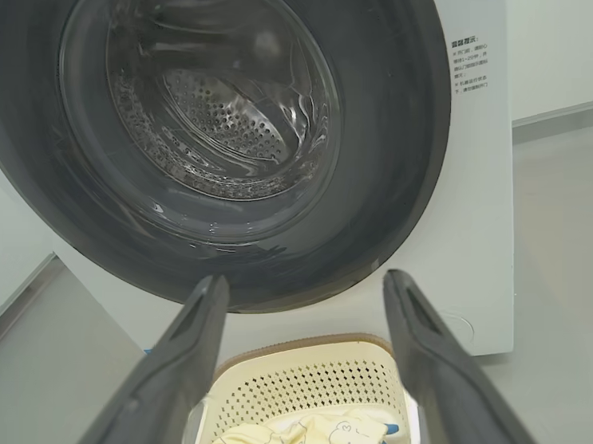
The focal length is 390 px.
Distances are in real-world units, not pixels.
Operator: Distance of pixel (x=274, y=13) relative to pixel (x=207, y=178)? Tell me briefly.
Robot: Straight-line distance, pixel (x=207, y=178) to pixel (x=274, y=13): 21.3cm.
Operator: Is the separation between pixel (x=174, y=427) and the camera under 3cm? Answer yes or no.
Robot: No.
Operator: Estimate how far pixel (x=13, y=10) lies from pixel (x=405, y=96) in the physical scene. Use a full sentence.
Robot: The direct distance between pixel (x=405, y=96) and pixel (x=13, y=10) works out to 35.0cm.
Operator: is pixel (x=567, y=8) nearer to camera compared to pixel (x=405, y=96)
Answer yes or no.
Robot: No.
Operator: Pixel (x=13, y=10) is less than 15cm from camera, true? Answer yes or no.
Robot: No.
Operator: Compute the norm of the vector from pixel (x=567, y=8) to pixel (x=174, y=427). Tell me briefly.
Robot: Going straight from pixel (x=567, y=8) to pixel (x=174, y=427) covers 109.4cm.
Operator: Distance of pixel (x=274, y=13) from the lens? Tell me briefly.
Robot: The distance between the lens and pixel (x=274, y=13) is 34.3cm.
